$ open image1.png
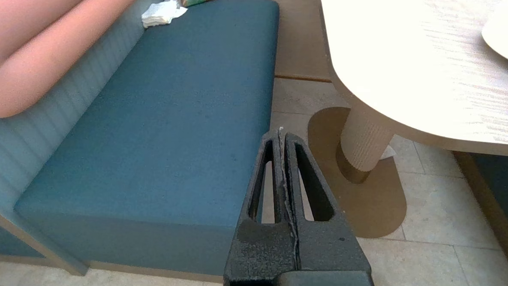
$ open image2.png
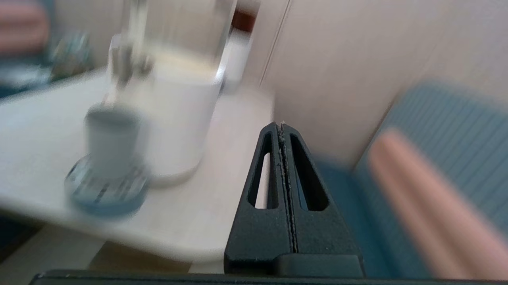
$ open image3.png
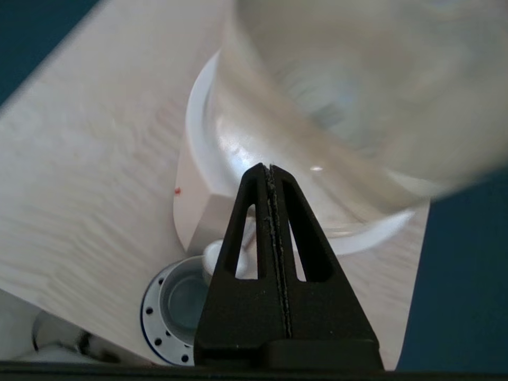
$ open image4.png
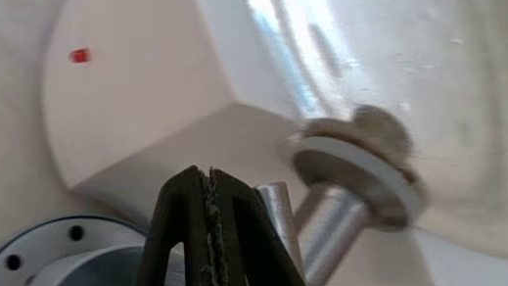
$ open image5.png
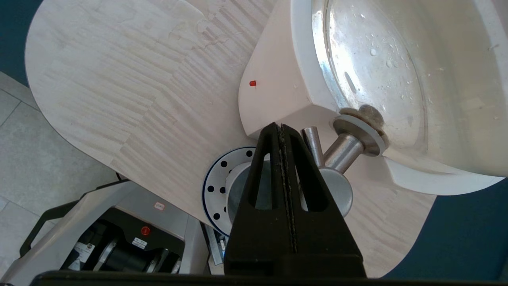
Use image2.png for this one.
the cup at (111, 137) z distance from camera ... 37.9 cm
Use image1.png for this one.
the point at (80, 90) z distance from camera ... 77.3 cm
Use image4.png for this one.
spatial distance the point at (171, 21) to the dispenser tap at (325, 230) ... 6.4 cm
